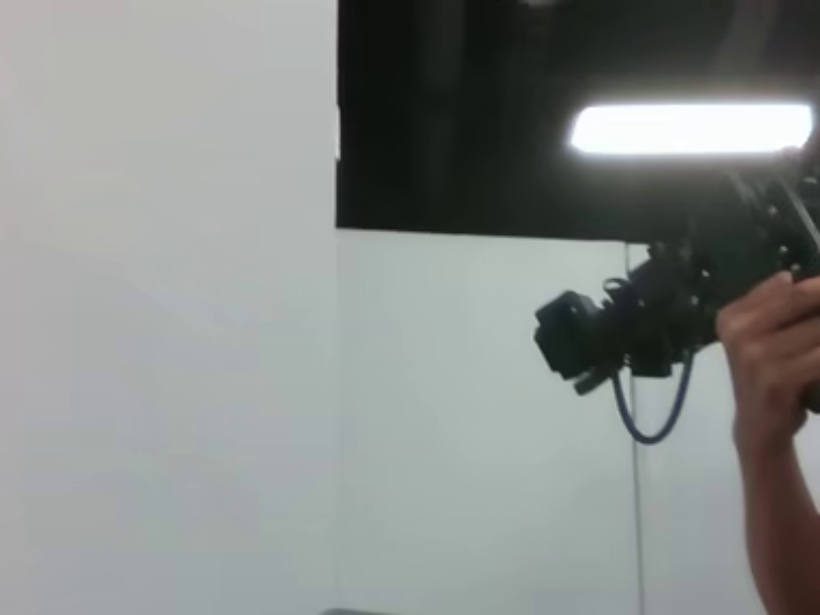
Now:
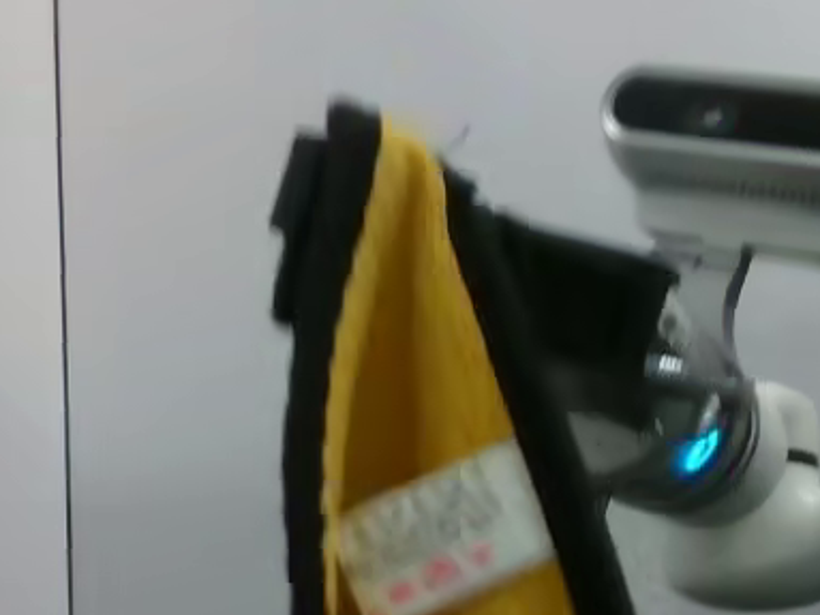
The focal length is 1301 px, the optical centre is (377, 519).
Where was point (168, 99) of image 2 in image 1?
out of view
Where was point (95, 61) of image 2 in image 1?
out of view
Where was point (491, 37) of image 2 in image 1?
[191, 371]
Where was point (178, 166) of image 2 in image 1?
out of view
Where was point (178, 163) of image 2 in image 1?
out of view
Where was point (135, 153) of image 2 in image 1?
out of view
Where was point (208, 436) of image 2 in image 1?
out of view
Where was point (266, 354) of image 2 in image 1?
out of view
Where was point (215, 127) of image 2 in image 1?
out of view
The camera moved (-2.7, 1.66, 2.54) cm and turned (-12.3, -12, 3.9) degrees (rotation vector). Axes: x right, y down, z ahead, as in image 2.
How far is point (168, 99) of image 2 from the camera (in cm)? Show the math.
Match in image 1: out of view, so can't triangulate
Estimated depth ≈ 81.4 cm
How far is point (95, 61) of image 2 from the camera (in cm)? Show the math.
Match in image 1: out of view, so can't triangulate
Estimated depth ≈ 81.5 cm
